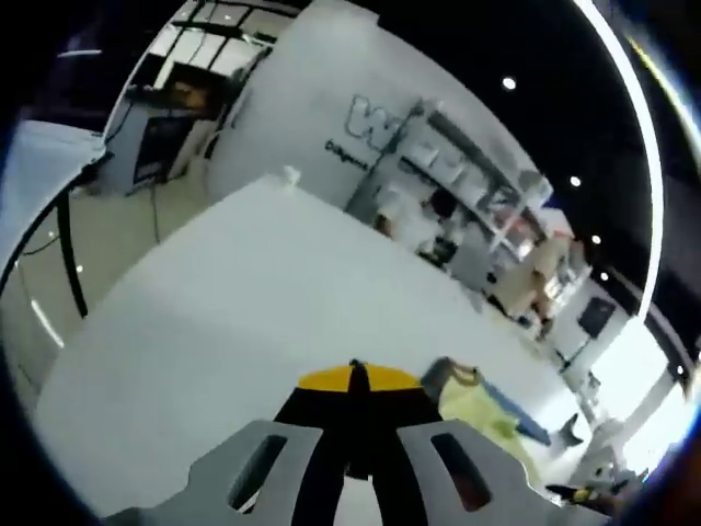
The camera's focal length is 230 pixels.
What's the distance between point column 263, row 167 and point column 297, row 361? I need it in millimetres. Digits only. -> 2508
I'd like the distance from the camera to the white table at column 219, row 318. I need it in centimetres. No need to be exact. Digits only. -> 26
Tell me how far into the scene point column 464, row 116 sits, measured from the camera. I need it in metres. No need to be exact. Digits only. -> 2.24
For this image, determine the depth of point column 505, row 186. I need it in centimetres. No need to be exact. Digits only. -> 244
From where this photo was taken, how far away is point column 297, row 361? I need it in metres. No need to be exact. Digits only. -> 0.28
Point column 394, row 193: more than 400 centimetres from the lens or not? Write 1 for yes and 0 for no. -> 0
